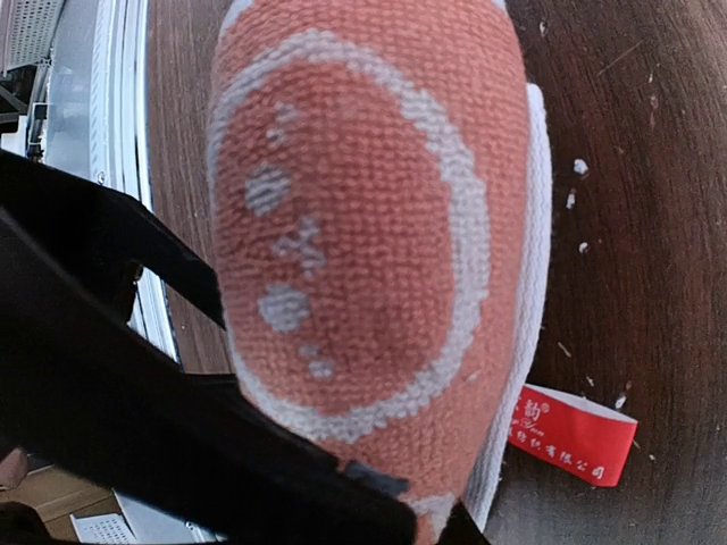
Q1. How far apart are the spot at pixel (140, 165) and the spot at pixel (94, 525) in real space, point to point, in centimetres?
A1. 76.0 centimetres

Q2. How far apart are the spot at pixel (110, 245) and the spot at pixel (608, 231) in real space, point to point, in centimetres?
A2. 12.0 centimetres

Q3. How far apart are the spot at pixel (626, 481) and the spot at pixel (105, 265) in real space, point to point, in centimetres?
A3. 14.4 centimetres

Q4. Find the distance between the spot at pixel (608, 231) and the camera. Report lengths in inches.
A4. 2.7 inches

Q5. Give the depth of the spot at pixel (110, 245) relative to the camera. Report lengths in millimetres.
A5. 88 millimetres

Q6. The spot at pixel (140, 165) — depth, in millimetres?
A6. 196 millimetres

